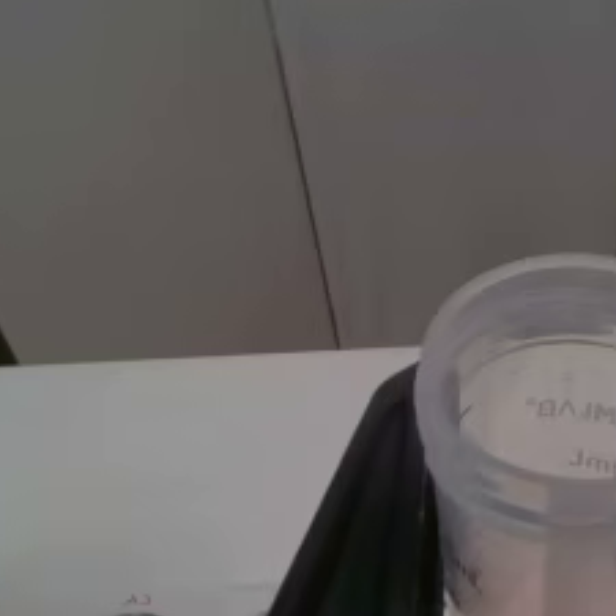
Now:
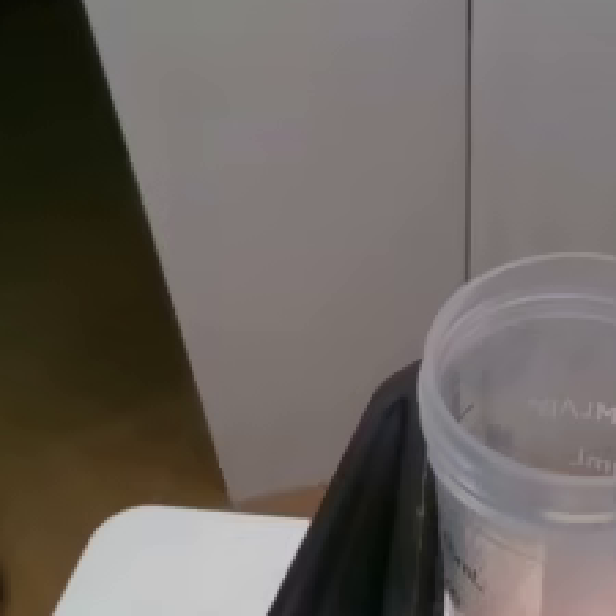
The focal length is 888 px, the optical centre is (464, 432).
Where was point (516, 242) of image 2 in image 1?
[350, 171]
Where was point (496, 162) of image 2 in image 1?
[308, 78]
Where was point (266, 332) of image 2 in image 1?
[91, 305]
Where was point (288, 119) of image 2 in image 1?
[58, 44]
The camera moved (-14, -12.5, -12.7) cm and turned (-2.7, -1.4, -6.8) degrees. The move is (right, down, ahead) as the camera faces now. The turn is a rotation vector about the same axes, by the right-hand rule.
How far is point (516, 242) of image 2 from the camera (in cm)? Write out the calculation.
In image 1: (350, 171)
Lens distortion: small
Without the rotation = (350, 171) rotated by (2.7, 1.4, 6.8) degrees = (405, 115)
Disparity in y = 115 - 242 = -127 px
Pixels from centre = 115 - 432 = -317 px
Depth = (focal length * move down - pixels from centre * move ahead) / disparity = (888 * (-12.5) - (-317) * (-12.7)) / (-127) = (-11100 - 4025.9) / (-127) = -15125.9 / (-127) = 119.1 cm
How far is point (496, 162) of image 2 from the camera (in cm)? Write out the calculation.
In image 1: (308, 78)
Lens distortion: small
Without the rotation = (308, 78) rotated by (2.7, 1.4, 6.8) degrees = (373, 15)
Disparity in y = 15 - 162 = -147 px
Pixels from centre = 15 - 432 = -417 px
Depth = (focal length * move down - pixels from centre * move ahead) / disparity = (888 * (-12.5) - (-417) * (-12.7)) / (-147) = (-11100 - 5295.9) / (-147) = -16395.9 / (-147) = 111.5 cm
